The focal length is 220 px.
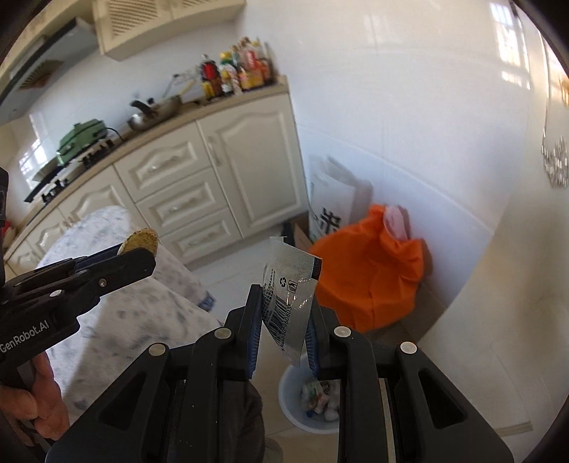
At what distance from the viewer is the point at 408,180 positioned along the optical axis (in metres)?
0.455

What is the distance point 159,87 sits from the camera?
95.1 centimetres

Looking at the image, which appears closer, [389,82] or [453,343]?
[453,343]

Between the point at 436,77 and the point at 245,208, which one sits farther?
the point at 245,208

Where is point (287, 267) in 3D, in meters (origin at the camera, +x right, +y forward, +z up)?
(0.004, 0.100, -0.015)

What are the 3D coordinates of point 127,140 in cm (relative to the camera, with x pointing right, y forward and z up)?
(-72.8, 79.6, 44.4)

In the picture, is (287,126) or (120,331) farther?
(287,126)

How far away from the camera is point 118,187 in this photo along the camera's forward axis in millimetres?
738

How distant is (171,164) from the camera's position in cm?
79.7

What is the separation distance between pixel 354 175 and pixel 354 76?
12.93 inches

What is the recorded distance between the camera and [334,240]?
1.859 ft

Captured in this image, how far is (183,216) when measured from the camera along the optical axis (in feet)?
3.147

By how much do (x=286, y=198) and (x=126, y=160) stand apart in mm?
800

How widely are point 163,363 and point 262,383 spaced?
82.4cm

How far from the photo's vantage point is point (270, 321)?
105 mm

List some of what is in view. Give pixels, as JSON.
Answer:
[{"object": "clear plastic wrapper", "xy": [290, 290]}]

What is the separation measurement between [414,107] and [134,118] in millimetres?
1089

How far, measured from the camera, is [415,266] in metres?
0.452
